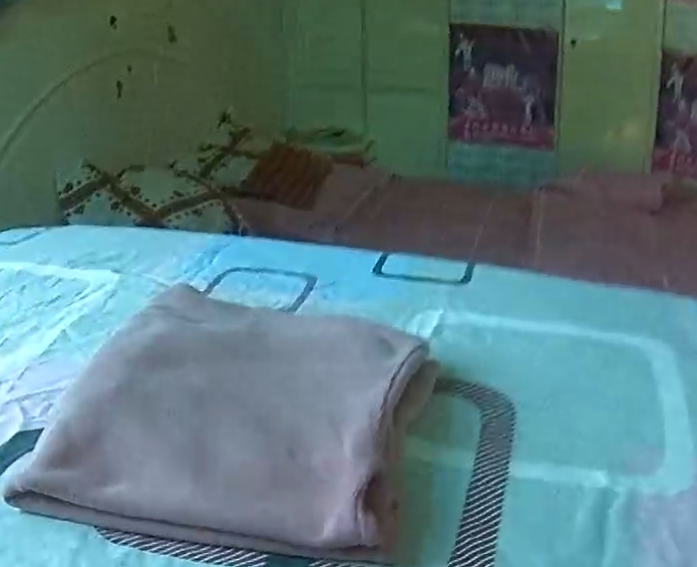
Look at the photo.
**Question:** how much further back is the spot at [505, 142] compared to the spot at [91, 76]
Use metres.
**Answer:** 1.14 metres

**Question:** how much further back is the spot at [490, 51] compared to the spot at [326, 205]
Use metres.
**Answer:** 0.55 metres

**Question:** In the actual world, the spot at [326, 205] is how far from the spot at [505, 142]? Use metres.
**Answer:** 0.96 metres

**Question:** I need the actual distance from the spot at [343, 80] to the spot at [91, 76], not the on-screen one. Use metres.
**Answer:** 1.36 metres

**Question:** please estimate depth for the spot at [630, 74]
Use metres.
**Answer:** 2.47 metres

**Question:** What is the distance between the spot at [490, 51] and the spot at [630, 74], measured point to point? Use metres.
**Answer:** 0.50 metres

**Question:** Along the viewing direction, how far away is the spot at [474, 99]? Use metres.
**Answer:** 2.65 metres

